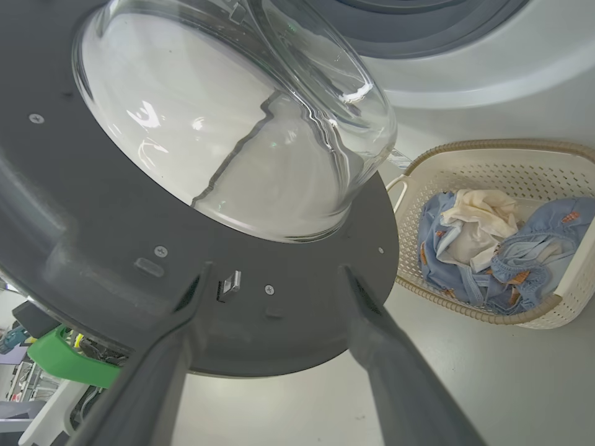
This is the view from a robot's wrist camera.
**Question:** Compared with pixel (514,183), is pixel (563,422) closer to the camera?
**Answer:** Yes

**Question:** What's the distance from my viewpoint to pixel (566,65), in cm? Number only.
**Answer:** 29.6

**Question:** Give me the range from the camera to pixel (434,58). (Unit: cm) Number only.
**Answer:** 36.9

**Question:** Distance of pixel (498,198) from the lens, in cm? Number only.
**Answer:** 44.5

**Question:** What's the distance to pixel (514,150) from the camera position, in cm? Number only.
**Answer:** 44.9

**Question:** Pixel (490,124): more than 63 centimeters from the lens or not?
**Answer:** No

**Question:** Distance between pixel (514,183) and pixel (490,124) please
(Unit: cm) Number only.
**Answer:** 8.9

